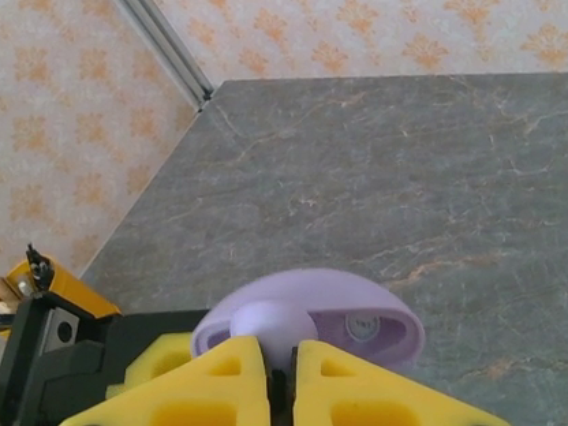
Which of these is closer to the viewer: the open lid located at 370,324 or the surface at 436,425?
That's the surface at 436,425.
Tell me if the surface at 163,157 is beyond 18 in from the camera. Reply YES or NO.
YES
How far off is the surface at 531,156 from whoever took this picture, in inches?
Estimated at 20.7 in.
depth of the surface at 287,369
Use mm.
That's 94 mm.
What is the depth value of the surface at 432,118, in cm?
Depth: 62.0 cm.
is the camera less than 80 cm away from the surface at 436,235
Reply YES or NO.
YES
